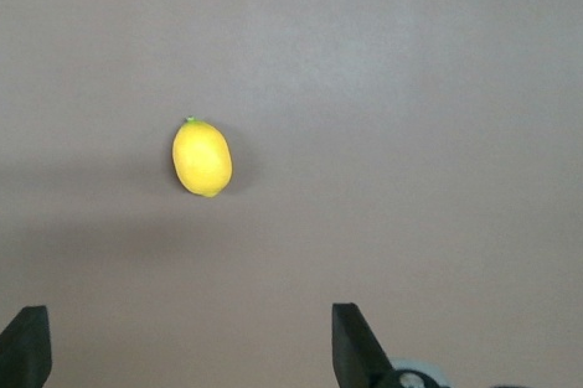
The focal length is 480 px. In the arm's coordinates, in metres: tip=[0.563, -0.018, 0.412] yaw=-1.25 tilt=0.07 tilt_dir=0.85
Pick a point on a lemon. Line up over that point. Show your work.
Lemon: pixel (202, 159)
Spot straight below the gripper: (222, 170)
Gap right in the image ≈ -0.021 m
Gap up in the image ≈ 0.013 m
Image right, in the arm's axes = (cos(yaw), sin(yaw)) = (cos(-1.25), sin(-1.25)) = (0.315, -0.949)
Image up, in the arm's axes = (-sin(yaw), cos(yaw)) = (0.949, 0.315)
Move = gap right × image right + gap up × image up = -0.021 × (0.315, -0.949) + 0.013 × (0.949, 0.315) = (0.006, 0.024) m
Goal = tip + move = (0.563, -0.018) + (0.006, 0.024) = (0.569, 0.006) m
Length of the move = √(0.006² + 0.024²) = 0.025 m
Already lined up (within 0.02 m)? 0.025 ≥ 0.02, so no
